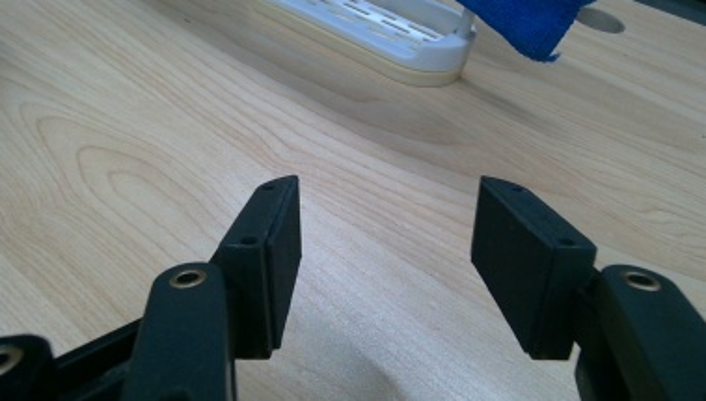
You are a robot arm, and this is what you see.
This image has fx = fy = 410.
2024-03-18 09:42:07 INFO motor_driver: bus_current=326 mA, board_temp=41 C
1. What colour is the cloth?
The cloth is blue.
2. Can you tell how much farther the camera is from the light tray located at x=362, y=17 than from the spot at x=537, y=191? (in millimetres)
I'd say 66 millimeters.
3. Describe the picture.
Two dark gripper fingers reach over a light wood-grain surface, with a pale slotted rack or tray and a piece of fabric near the top edge.
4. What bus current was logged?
326 mA
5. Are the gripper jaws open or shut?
The gripper jaws are open.
